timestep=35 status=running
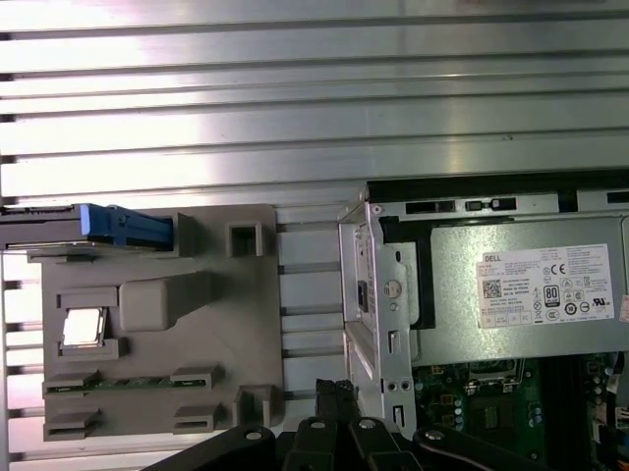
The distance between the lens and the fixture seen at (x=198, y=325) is 35.9 cm.
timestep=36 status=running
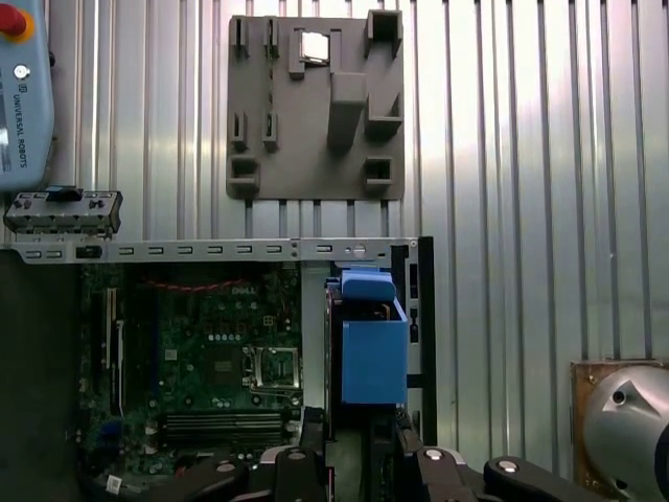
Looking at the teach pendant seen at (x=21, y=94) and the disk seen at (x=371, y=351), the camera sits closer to the disk.
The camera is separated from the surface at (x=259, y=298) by 46.0 cm.
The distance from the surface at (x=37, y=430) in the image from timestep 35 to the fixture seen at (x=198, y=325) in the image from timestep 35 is 17.8 cm.
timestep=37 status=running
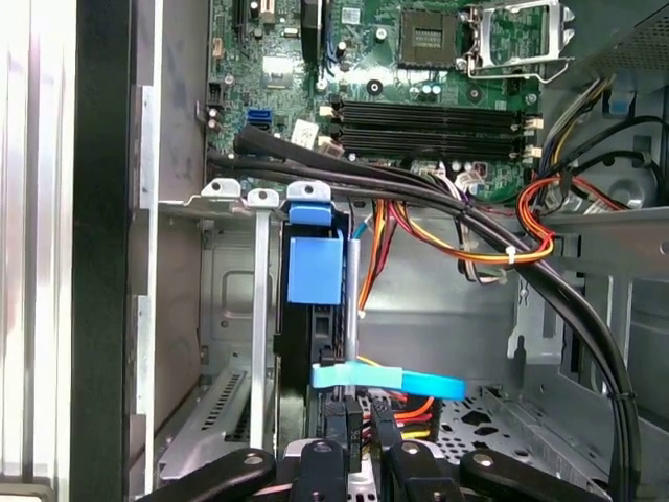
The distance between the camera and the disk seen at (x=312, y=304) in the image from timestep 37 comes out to 16.9 cm.
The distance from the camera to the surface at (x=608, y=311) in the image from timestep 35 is 21.7 cm.
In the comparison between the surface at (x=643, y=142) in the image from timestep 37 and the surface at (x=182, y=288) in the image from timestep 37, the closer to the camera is the surface at (x=182, y=288) in the image from timestep 37.
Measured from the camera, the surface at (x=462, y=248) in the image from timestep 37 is 26.2 cm away.
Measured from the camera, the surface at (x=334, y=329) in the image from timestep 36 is 13.4 cm away.
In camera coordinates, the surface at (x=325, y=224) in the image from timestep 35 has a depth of 37.2 cm.
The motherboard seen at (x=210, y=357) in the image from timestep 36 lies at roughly 45.5 cm from the camera.
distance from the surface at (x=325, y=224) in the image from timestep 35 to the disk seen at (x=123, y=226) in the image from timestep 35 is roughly 18.5 cm
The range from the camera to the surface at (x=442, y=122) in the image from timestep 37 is 30.0 cm.
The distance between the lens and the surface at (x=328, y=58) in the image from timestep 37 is 29.2 cm.
